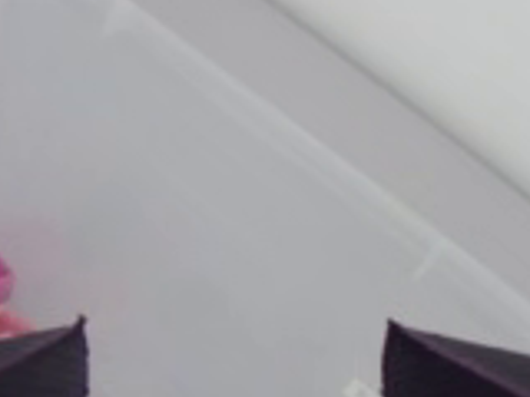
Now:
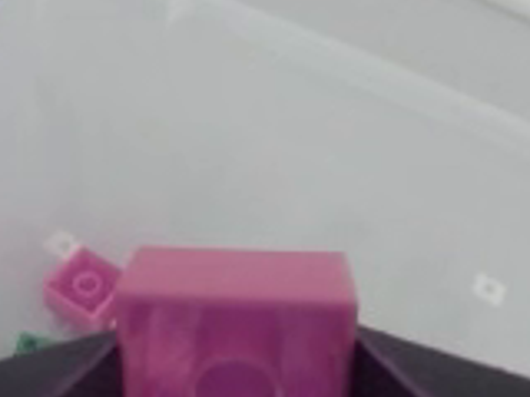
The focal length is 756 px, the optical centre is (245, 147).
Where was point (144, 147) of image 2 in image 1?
[53, 147]
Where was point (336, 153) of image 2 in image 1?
[219, 194]
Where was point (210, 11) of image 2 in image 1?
[140, 30]
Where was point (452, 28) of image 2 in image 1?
[406, 147]
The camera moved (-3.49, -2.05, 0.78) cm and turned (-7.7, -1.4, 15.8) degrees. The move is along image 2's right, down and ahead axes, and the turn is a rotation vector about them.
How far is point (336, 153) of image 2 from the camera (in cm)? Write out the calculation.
Same point in image 1: (219, 194)
Lens distortion: small
With the camera's turn undone = (219, 194) rotated by (7.7, 1.4, -15.8) degrees = (237, 96)
Shift in x = 237 − 336 = -99 px
Pixels from centre = 237 − 245 = -8 px
Depth = (focal length × move right − pixels from centre × move ahead) / shift = (756 × (-3.49) − (-8) × 0.78) / (-99) = (-2638.44 − (-6.24)) / (-99) = -2632.2 / (-99) = 26.6 cm
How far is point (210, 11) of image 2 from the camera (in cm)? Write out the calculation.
Same point in image 1: (140, 30)
Lens distortion: small
With the camera's turn undone = (140, 30) rotated by (7.7, 1.4, -15.8) degrees = (113, -43)
Shift in x = 113 − 210 = -97 px
Pixels from centre = 113 − 245 = -132 px
Depth = (focal length × move right − pixels from centre × move ahead) / shift = (756 × (-3.49) − (-132) × 0.78) / (-97) = (-2638.44 − (-102.96)) / (-97) = -2535.48 / (-97) = 26.1 cm
